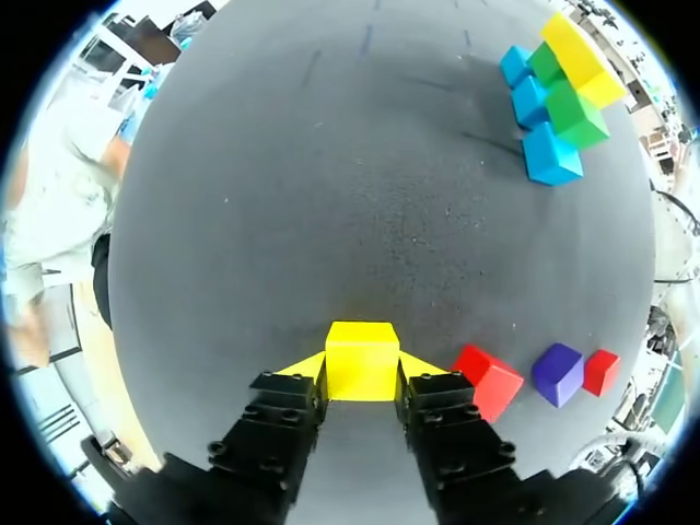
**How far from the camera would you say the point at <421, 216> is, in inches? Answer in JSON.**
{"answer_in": 4.5}

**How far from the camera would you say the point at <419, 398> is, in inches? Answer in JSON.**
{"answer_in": 2.6}

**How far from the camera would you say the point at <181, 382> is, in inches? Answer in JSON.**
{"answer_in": 4.7}

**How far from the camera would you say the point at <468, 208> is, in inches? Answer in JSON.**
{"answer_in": 4.5}

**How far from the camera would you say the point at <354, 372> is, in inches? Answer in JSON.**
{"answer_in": 3.5}

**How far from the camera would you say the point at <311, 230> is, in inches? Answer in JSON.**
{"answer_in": 4.6}

